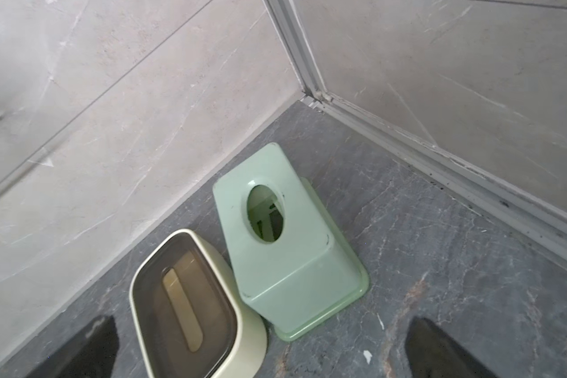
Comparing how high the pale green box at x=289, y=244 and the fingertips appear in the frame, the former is higher.
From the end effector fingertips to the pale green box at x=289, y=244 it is 210 millimeters.
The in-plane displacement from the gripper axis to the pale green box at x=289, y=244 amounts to 21 millimeters to the right and 118 millimeters down.
